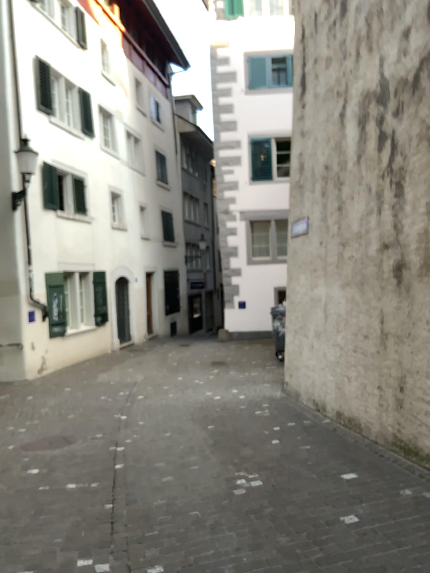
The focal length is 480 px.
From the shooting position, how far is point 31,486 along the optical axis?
434 centimetres

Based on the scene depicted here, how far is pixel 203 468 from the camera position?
447 centimetres

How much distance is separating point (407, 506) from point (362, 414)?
5.19 feet

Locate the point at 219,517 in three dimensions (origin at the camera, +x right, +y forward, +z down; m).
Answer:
(0.04, 3.36, 1.64)

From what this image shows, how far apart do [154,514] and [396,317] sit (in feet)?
8.62

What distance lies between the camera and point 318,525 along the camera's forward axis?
122 inches

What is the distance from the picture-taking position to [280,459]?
450 cm

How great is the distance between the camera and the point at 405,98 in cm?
419

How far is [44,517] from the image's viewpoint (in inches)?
141

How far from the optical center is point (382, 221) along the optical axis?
451 centimetres

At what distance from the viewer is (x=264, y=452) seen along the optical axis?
4742 mm

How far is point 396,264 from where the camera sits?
4.38 m

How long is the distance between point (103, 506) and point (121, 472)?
825 millimetres

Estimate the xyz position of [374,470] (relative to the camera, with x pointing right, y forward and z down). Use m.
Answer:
(1.33, 4.04, 1.58)

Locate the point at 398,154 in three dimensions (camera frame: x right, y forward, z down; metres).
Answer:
(1.62, 4.26, -1.11)
